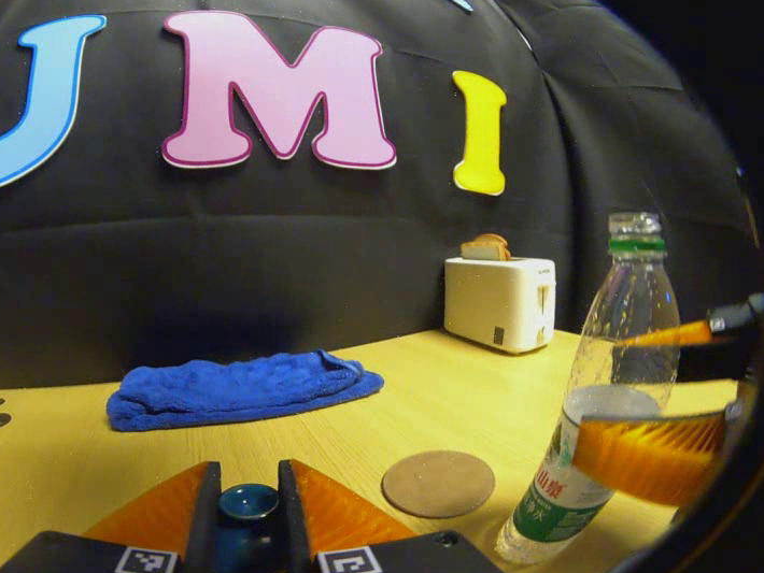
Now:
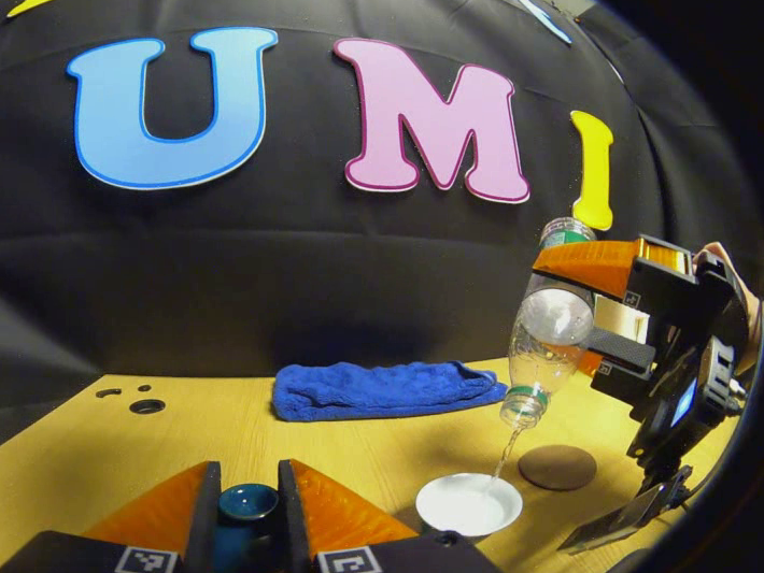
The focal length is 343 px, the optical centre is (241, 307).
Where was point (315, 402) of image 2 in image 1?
[149, 409]
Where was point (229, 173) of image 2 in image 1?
[37, 168]
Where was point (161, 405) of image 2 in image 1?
[8, 420]
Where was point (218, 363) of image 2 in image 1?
[61, 372]
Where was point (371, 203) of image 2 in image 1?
[198, 183]
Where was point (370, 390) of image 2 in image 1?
[216, 391]
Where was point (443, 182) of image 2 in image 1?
[283, 151]
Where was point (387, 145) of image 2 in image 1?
[213, 116]
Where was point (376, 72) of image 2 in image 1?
[207, 41]
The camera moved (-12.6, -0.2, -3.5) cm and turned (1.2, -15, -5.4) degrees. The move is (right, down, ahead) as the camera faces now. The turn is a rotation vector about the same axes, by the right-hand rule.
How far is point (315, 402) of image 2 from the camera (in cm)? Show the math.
Same point in image 1: (149, 409)
Lens distortion: too large to triangulate
Depth ~ 46.9 cm
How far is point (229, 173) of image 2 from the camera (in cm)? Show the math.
Same point in image 1: (37, 168)
Lens distortion: too large to triangulate
Depth ~ 45.7 cm
